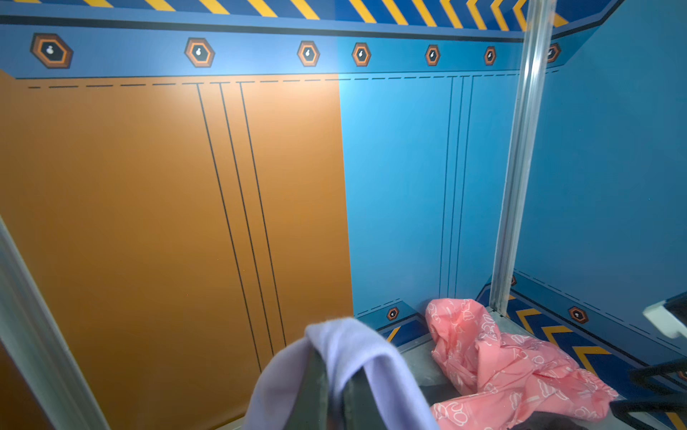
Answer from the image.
How far into the scene is pixel <131, 331>, counting from the camera? (Unit: cm)
=> 49.0cm
what's the real distance pixel <161, 136> to pixel <600, 253>
(Unit: cm)
=> 106.0cm
How far does pixel <428, 112> lie from the point of view of this shot? (Unit: cm)
=> 62.6cm
Is pixel <161, 136> nearer the camera than pixel <375, 47>, or is it the reverse?
=> pixel <161, 136>
Estimate the real-world distance between pixel <131, 331> and pixel <531, 358>. (Unit: cm)
=> 86.9cm
Who is nearer to the camera, pixel <309, 405> or pixel <600, 253>?
=> pixel <309, 405>
